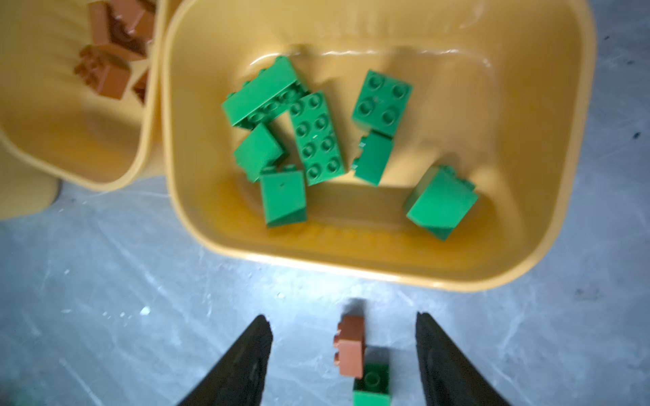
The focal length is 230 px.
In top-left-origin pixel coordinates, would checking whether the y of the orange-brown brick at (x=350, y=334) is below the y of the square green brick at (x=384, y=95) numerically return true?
No.
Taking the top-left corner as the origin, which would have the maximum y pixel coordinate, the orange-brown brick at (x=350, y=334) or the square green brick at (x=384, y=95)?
The orange-brown brick.
